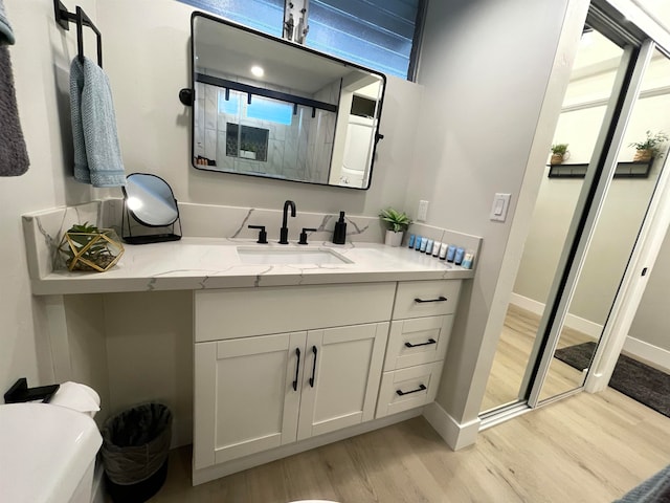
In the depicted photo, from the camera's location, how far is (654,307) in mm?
2520

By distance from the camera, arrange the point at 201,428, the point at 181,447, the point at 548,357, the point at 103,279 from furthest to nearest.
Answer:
the point at 548,357, the point at 181,447, the point at 201,428, the point at 103,279

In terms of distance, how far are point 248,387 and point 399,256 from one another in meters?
0.93

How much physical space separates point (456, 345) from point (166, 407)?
1419 mm

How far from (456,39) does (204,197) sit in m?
1.53

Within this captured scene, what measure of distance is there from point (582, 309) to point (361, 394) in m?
1.72

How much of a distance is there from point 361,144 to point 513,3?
0.87 m

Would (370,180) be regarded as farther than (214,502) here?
Yes

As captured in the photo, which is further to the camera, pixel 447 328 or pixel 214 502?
pixel 447 328

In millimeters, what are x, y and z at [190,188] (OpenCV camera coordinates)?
(-681, -297, 1303)

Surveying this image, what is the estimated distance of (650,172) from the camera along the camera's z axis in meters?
1.77

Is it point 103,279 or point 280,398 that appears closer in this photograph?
point 103,279

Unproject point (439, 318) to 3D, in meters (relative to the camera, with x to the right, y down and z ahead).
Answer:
(0.52, 0.33, 1.40)

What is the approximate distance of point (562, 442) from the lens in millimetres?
1549

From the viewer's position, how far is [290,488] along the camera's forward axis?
1.16m

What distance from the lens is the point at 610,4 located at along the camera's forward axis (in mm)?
1170

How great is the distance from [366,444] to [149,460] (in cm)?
96

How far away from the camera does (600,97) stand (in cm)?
223

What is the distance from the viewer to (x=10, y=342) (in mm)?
643

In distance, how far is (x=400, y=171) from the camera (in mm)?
1761

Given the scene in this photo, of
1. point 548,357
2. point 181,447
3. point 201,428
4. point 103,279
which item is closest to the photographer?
point 103,279

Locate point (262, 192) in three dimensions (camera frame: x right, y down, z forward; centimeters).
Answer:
(-38, -31, 144)

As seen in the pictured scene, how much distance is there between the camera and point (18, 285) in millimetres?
668
